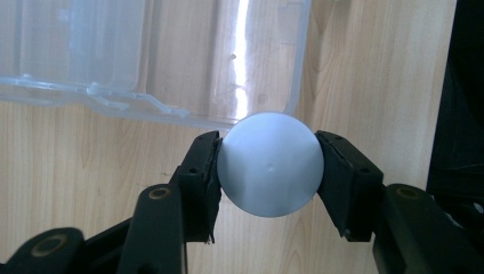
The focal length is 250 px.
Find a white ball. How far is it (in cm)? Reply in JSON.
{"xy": [269, 163], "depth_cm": 9.0}
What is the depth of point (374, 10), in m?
0.260
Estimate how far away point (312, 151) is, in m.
0.091
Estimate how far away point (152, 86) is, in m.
0.307
